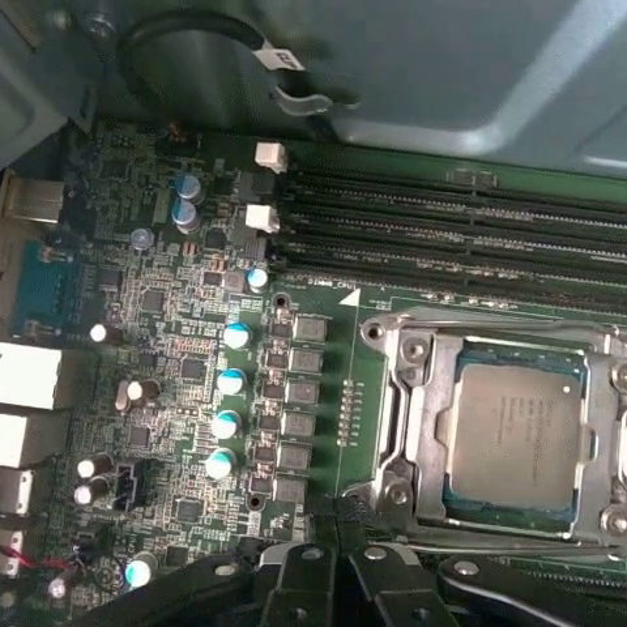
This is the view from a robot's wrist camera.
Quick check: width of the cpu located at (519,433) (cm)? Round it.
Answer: 4
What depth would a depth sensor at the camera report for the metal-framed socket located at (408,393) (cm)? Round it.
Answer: 17
